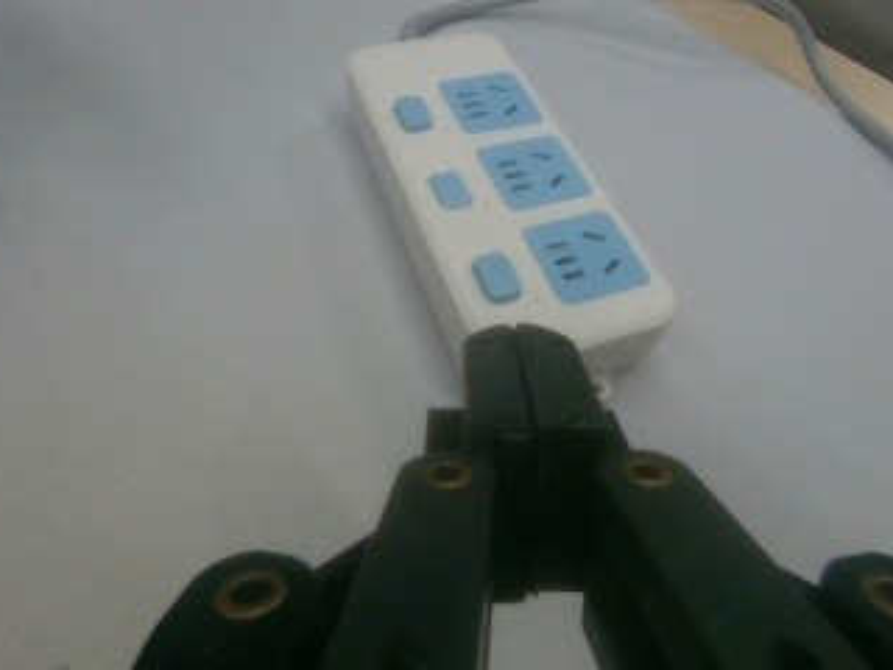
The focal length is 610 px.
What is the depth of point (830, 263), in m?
0.255
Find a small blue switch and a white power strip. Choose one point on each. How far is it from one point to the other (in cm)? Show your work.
Small blue switch: pixel (495, 272), depth ≈ 19.6 cm
White power strip: pixel (528, 255), depth ≈ 20.3 cm
Offset in the image plane ≈ 1.3 cm
Depth offset = 20.3 - 19.6 = 0.7 cm
Total distance = √(offset in the image plane² + depth offset²) = √(1.3² + 0.7²) = 1.5 cm
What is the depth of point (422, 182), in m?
0.218
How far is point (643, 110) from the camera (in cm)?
30.0
